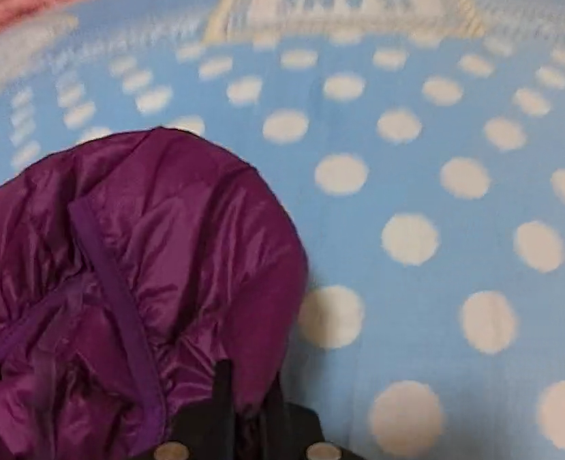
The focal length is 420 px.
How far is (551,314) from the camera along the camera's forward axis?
0.16m

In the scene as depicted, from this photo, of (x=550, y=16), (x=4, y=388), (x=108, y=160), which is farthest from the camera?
(x=550, y=16)

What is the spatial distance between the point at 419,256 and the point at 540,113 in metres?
0.17

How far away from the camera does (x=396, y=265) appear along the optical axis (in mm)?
186

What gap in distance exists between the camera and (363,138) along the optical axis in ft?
0.81

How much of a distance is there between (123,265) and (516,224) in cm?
18.8

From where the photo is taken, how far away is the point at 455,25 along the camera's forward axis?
34.7cm

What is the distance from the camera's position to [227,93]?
302 millimetres

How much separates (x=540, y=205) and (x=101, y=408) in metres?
0.23

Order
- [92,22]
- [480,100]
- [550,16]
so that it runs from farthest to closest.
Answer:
[92,22], [550,16], [480,100]

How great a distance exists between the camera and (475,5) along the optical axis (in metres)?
0.38

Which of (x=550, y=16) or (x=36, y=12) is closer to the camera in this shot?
(x=550, y=16)

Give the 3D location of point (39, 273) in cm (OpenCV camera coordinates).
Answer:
(-10.6, 1.7, 16.1)

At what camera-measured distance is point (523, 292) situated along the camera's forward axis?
167 millimetres

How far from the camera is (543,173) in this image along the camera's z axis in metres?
0.21

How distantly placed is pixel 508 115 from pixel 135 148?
236mm

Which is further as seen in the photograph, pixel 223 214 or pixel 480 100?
pixel 480 100

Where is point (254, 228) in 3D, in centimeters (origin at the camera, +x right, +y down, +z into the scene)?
(-1.0, -0.1, 14.9)

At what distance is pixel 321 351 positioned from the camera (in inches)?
6.46

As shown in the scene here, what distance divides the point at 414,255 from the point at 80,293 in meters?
0.15

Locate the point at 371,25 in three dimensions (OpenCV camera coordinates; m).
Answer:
(0.087, -0.194, 0.358)

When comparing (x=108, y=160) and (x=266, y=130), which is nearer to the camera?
(x=108, y=160)

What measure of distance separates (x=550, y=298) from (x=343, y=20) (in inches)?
12.62
